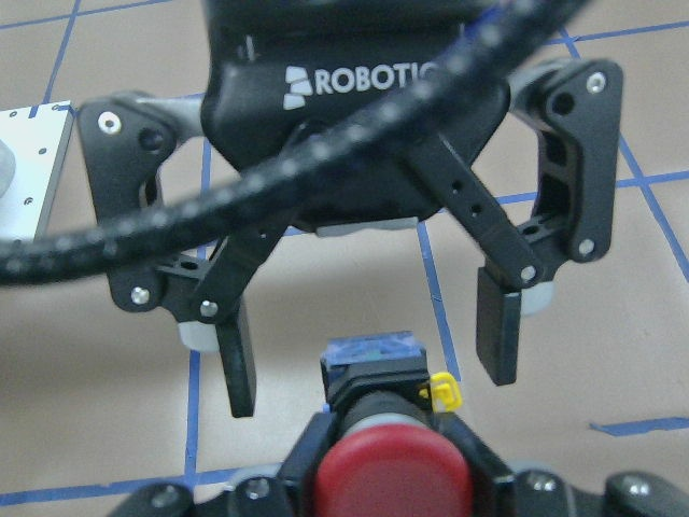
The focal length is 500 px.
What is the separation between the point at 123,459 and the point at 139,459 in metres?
0.015

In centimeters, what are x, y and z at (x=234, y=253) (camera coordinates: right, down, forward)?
(-3.3, -0.1, 14.6)

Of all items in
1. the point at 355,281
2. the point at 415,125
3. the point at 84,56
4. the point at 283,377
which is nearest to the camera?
the point at 415,125

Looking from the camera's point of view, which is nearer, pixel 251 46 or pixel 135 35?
pixel 251 46

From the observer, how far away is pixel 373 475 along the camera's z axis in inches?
4.56

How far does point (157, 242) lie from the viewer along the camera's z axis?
97 millimetres

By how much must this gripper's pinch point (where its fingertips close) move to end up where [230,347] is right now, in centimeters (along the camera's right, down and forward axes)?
(-4.9, -2.9, 0.3)

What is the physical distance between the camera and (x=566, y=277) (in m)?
0.485

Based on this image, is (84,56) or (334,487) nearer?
(334,487)

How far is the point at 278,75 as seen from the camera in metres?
0.125

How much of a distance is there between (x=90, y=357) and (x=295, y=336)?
20.5 cm

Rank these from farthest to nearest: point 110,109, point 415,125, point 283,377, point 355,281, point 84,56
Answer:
point 84,56, point 355,281, point 283,377, point 110,109, point 415,125

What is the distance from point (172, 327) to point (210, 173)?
19.9cm

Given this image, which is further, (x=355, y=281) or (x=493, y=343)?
(x=355, y=281)

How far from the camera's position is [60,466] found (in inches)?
17.40

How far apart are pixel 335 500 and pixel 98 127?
0.354ft

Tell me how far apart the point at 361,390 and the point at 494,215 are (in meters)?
0.069

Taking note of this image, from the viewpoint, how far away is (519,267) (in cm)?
15.5

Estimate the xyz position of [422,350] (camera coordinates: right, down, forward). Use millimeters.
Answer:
(27, 33, 177)

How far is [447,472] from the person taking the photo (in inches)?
4.67

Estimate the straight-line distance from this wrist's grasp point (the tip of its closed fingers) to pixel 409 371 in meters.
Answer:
0.023

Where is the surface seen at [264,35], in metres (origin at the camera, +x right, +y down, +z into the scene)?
(-0.019, -0.051, 0.114)

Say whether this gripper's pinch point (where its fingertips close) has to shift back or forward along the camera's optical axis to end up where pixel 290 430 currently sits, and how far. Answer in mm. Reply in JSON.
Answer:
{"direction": "forward", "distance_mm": 278}

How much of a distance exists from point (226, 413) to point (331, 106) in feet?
1.257

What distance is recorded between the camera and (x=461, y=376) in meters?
0.447

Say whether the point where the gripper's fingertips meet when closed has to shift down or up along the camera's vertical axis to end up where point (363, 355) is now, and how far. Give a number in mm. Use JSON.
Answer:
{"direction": "up", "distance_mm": 23}

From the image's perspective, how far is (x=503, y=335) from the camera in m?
0.171
